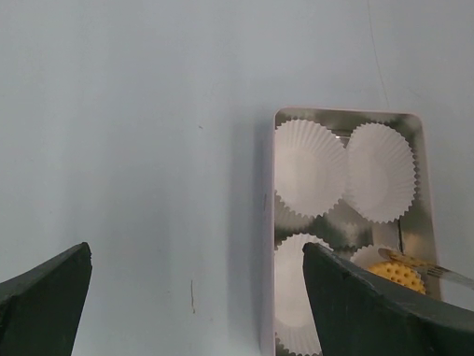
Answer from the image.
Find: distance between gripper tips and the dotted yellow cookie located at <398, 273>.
Approximately 0.169 m.
